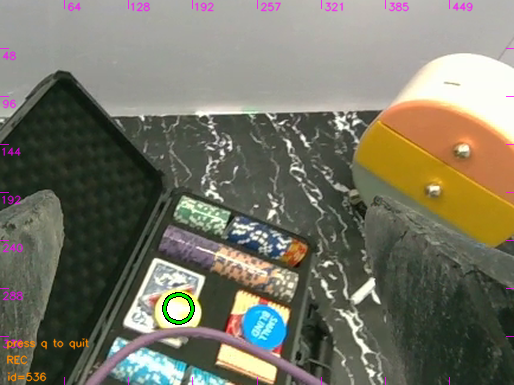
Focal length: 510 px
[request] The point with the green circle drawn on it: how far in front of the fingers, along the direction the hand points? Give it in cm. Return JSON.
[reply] {"result_cm": 13.7}
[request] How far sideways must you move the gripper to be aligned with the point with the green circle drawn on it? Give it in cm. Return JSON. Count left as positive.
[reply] {"left_cm": 4.4}
